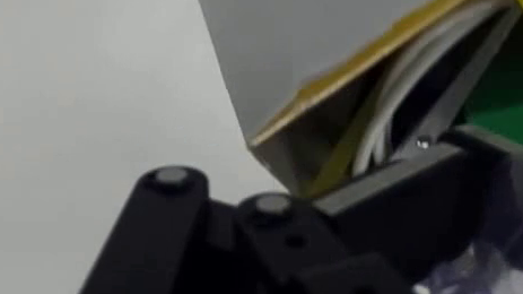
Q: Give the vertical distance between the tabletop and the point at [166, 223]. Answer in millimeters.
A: 215 mm.
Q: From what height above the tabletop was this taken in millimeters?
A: 291 mm.
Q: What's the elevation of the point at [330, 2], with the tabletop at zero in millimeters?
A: 64 mm.
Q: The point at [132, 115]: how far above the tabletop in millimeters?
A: 0 mm.
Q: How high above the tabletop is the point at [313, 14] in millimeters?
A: 65 mm.
